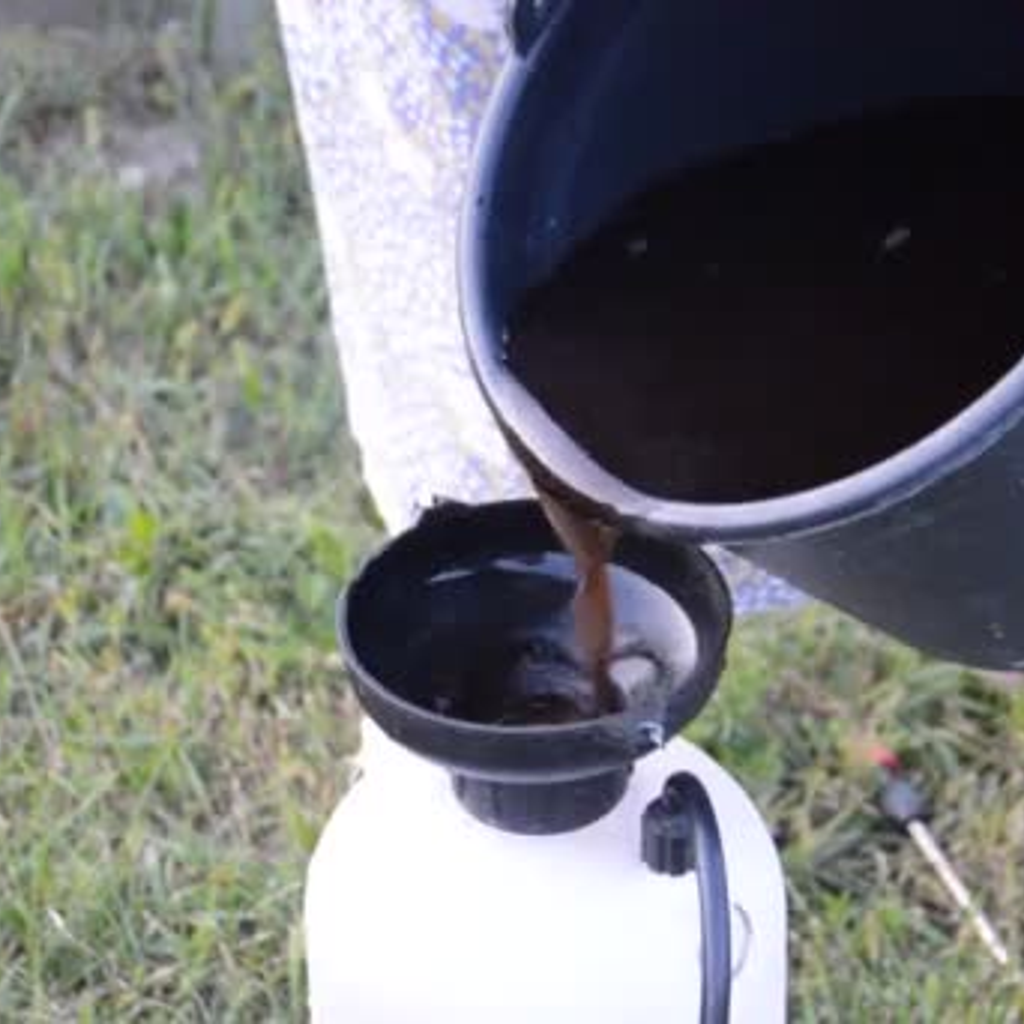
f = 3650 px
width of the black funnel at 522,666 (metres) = 0.143
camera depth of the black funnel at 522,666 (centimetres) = 139.8
